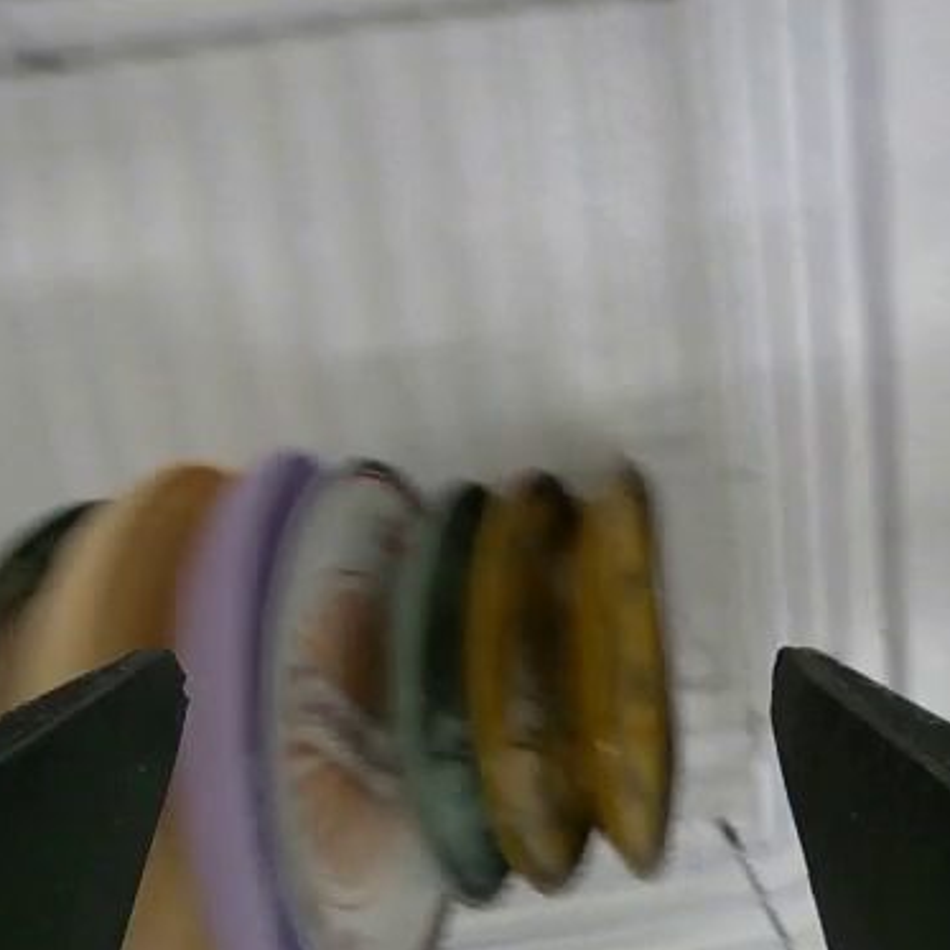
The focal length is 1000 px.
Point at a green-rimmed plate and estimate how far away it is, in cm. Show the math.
Position in the image: (431, 597)
Endpoints: (436, 504), (455, 895)
Size in pixels = sqrt((455 - 436)^2 + (895 - 504)^2) = 391 px
Real size ≈ 12.5 cm
Depth = focal length * real size / size in pixels = 1000 * 12.5 / 391 = 32.0 cm
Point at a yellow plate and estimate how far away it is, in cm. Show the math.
Position in the image: (520, 714)
Endpoints: (517, 483), (534, 885)
Size in pixels = sqrt((534 - 517)^2 + (885 - 483)^2) = 402 px
Real size ≈ 13.0 cm
Depth = focal length * real size / size in pixels = 1000 * 13.0 / 402 = 32.3 cm
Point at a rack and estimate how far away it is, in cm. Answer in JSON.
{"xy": [446, 205], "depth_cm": 39.3}
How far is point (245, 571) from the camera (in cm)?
26.0
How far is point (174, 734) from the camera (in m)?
0.150
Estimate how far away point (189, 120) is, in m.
0.379
